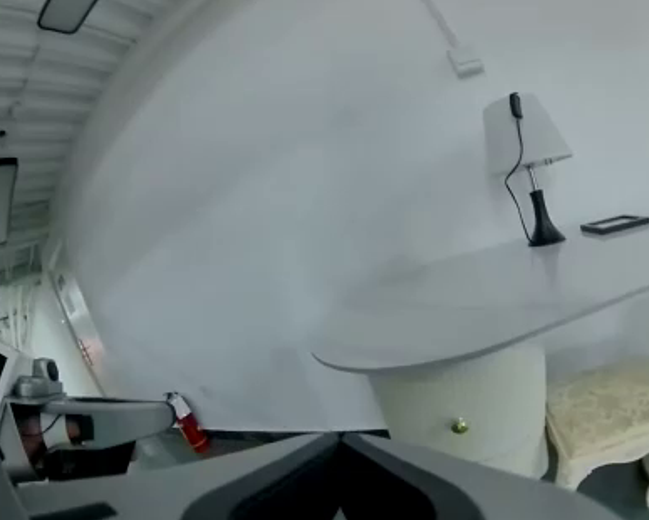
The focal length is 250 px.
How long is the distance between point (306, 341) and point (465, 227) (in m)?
0.737

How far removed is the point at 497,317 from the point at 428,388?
141 millimetres

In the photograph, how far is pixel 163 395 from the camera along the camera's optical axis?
1.579 meters

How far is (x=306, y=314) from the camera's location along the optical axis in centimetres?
99.1

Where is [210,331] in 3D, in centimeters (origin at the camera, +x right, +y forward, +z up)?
(-59.5, 122.9, -34.8)

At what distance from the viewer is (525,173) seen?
0.535 metres

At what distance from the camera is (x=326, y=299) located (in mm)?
947

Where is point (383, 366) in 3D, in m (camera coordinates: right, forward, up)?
(0.072, 0.289, -0.131)

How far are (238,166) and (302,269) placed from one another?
19.18 inches

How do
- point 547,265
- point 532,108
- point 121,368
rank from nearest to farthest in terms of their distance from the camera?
point 547,265 < point 532,108 < point 121,368

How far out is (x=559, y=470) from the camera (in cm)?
27.0

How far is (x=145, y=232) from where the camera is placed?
1315mm

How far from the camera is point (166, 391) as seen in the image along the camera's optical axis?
1556 mm

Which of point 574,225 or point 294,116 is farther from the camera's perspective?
point 294,116

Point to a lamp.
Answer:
(534, 165)

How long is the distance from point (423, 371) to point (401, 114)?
0.770 meters

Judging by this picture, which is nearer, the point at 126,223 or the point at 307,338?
the point at 307,338

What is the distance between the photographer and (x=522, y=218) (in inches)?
25.39
